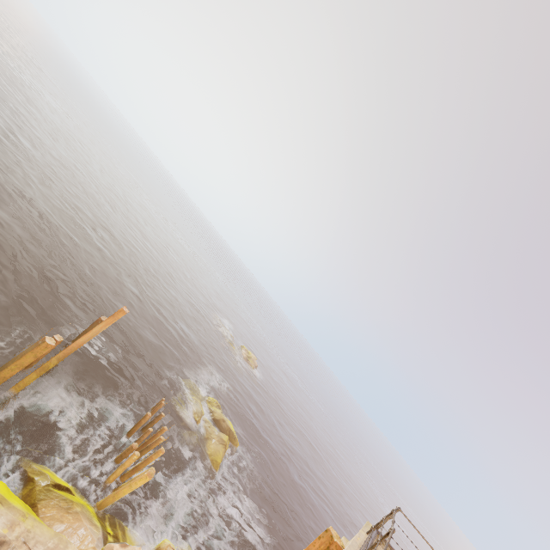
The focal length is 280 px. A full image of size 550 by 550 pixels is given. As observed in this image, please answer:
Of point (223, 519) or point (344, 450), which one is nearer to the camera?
point (223, 519)

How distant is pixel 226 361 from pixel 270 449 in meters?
12.9

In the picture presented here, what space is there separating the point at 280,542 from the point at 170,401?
43.2 ft

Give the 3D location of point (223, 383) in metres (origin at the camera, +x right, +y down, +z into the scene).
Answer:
(-6.08, 12.71, 32.16)

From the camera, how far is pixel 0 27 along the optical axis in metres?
72.1

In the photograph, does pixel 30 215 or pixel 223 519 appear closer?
pixel 223 519

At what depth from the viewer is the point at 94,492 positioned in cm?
1120

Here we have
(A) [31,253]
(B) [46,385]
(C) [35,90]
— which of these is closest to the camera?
(B) [46,385]

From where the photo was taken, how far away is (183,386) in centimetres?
2225

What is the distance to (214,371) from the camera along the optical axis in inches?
1278

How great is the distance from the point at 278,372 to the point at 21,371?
6204 cm

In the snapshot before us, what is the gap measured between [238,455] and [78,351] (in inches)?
623

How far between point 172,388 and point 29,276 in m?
12.3

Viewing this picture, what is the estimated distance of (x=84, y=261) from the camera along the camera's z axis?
24.4 meters

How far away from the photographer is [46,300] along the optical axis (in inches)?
671

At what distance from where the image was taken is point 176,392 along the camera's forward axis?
70.7ft

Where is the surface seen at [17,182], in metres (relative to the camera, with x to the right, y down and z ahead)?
(-22.46, -8.06, 24.00)

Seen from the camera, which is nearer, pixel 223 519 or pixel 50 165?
pixel 223 519

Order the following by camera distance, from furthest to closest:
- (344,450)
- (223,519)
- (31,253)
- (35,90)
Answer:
1. (344,450)
2. (35,90)
3. (31,253)
4. (223,519)

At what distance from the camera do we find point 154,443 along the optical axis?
42.7ft

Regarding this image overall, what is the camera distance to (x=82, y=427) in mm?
13164

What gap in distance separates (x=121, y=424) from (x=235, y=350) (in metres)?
29.9

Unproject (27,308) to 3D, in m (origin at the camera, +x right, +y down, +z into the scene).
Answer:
(-13.76, 1.89, 15.31)
